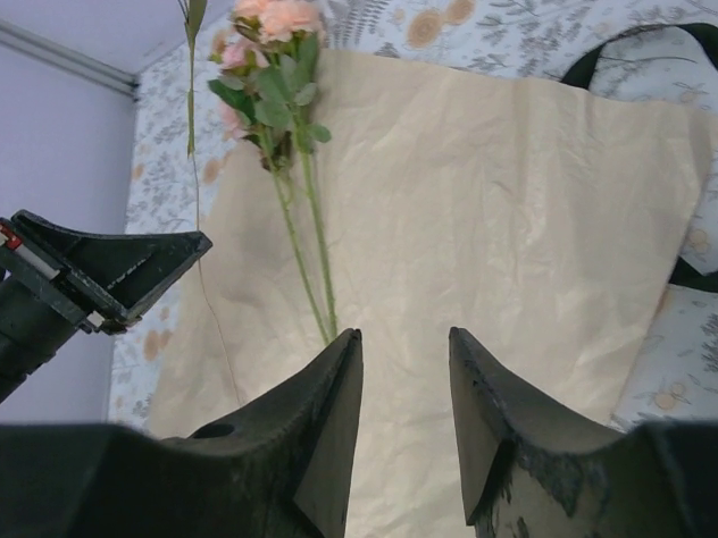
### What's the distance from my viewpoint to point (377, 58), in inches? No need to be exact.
20

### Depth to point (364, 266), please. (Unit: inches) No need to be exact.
19

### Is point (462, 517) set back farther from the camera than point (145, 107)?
No

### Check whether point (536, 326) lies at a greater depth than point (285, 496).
Yes

